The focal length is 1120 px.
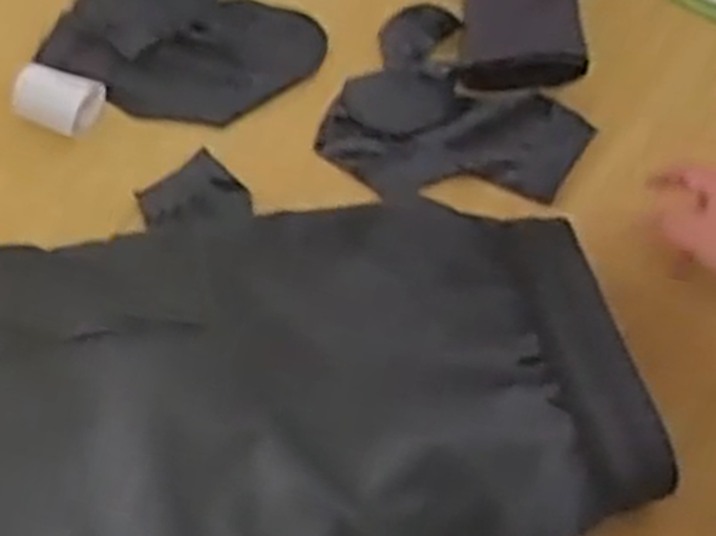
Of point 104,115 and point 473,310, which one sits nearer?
point 473,310

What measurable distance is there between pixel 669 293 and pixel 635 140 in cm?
12.6

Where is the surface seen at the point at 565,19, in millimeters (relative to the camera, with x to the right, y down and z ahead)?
(156, -193, 918)

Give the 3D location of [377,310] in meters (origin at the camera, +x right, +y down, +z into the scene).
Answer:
(0.011, 0.029, 0.758)

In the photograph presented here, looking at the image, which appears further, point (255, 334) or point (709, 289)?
point (709, 289)

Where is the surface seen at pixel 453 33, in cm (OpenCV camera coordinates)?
(7.1, -18.3, 90.6)

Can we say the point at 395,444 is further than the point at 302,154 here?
No

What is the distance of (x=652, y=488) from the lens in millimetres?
718

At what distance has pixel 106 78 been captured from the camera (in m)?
0.869

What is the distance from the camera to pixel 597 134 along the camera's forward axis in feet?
2.883

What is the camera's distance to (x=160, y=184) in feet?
2.739

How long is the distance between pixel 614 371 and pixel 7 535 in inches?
15.72

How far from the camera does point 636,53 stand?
0.920 metres

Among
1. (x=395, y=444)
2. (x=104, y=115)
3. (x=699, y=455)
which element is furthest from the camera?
(x=104, y=115)

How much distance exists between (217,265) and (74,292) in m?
0.101

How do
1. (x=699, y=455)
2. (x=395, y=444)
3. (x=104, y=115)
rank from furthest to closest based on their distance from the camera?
(x=104, y=115) → (x=699, y=455) → (x=395, y=444)

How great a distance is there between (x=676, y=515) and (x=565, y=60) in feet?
1.116

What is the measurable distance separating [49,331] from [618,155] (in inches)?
17.12

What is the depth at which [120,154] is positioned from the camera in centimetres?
86.1

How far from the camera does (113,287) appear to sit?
29.76 inches

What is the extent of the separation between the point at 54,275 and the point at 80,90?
15.8cm

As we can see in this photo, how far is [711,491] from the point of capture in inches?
30.32

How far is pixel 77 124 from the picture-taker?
842 mm
